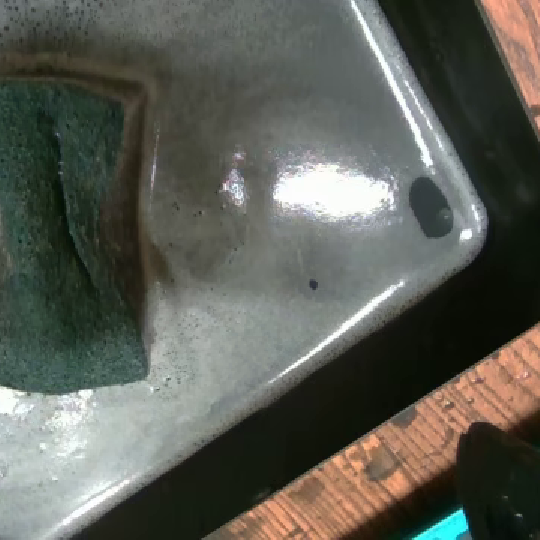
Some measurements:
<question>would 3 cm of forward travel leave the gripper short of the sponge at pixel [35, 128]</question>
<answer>yes</answer>
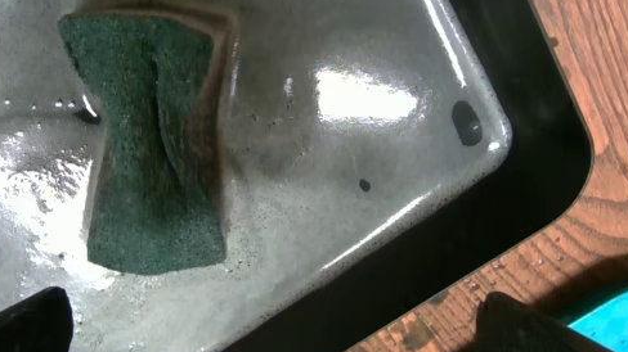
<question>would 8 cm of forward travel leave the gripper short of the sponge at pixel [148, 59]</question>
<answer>no</answer>
